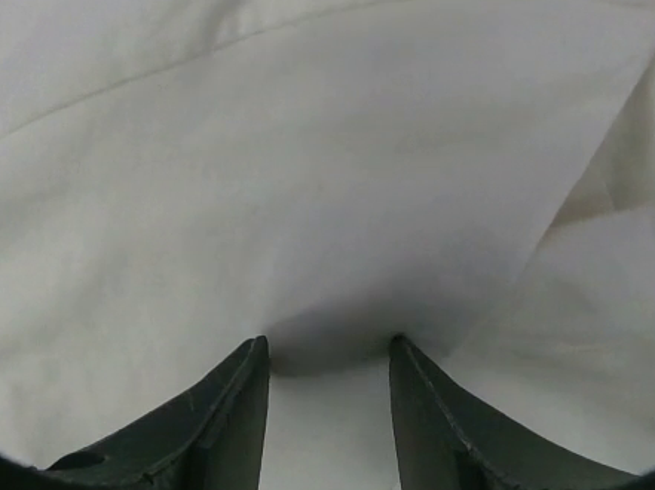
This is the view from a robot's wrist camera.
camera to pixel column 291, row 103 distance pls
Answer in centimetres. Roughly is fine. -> 14cm, roughly.
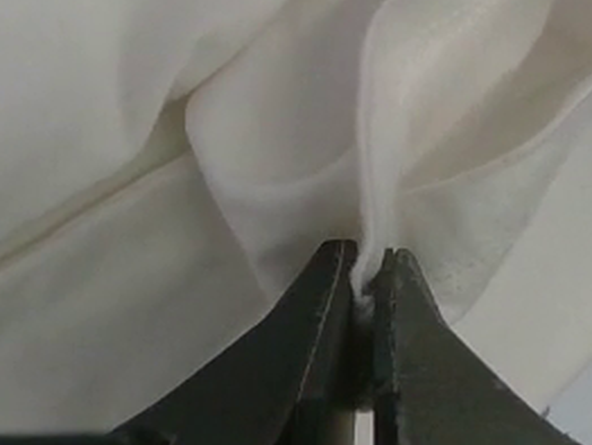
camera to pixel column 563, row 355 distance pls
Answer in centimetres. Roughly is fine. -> 21cm, roughly.
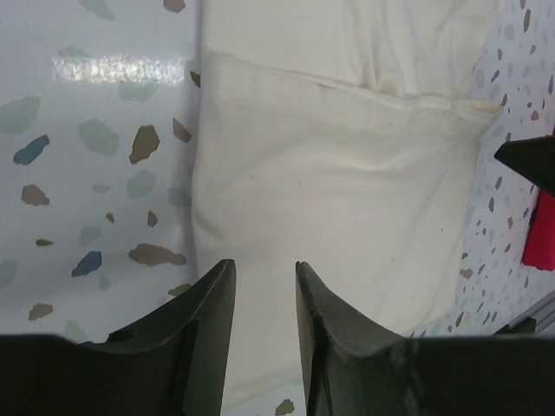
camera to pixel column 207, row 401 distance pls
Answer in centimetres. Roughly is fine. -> 9cm, roughly.
